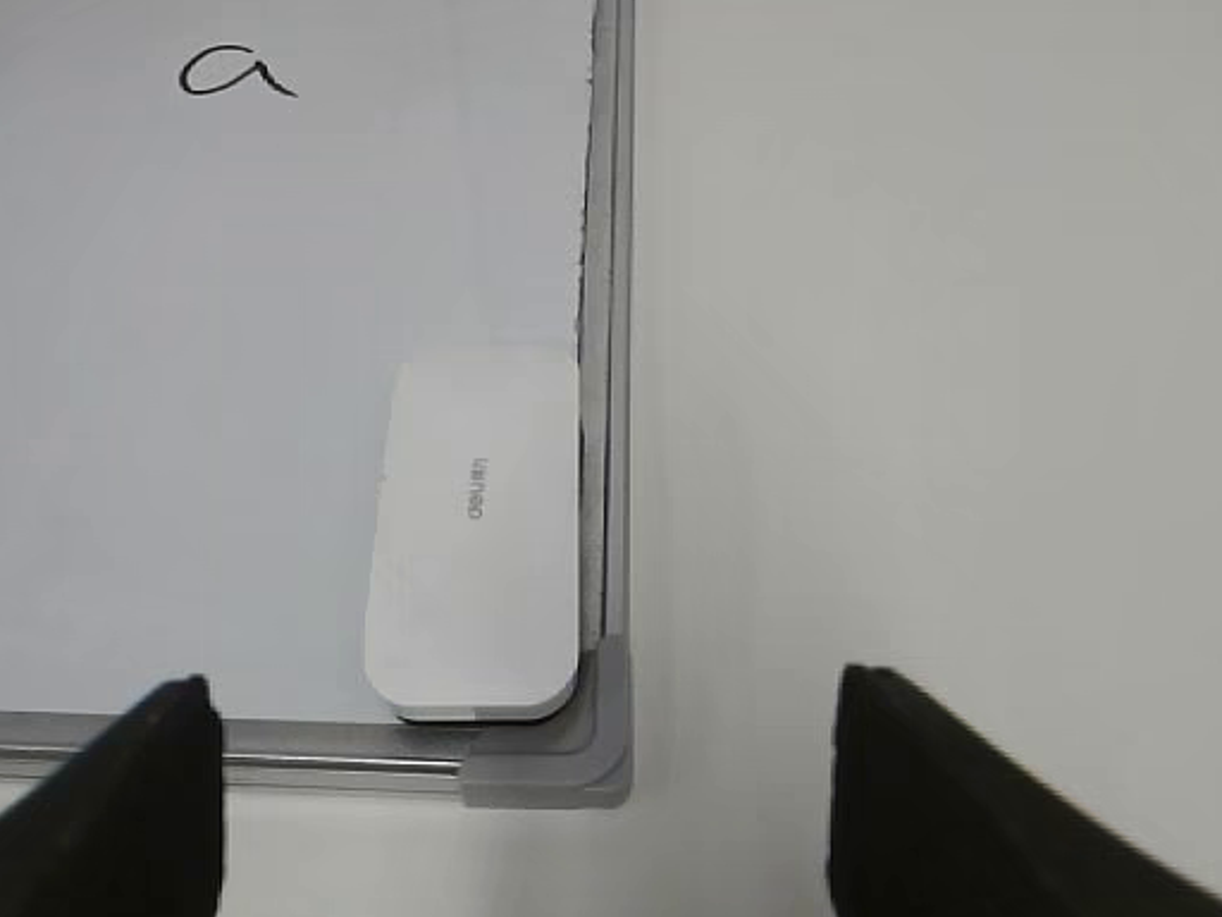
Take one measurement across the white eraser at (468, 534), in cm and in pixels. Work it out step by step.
True size: about 6.1 cm
Edge pixels: (375, 534), (576, 534)
Size in pixels = 576 - 375 = 201 px
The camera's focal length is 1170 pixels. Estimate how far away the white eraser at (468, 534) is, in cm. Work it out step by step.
Distance = focal length * true size / size in pixels = 1170 * 6.1 / 201 = 35.5 cm
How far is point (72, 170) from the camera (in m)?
0.492
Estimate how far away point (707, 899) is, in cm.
32.1
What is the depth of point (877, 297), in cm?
43.9
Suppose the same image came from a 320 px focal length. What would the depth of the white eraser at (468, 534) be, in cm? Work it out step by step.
Distance = focal length * true size / size in pixels = 320 * 6.1 / 201 = 9.7 cm
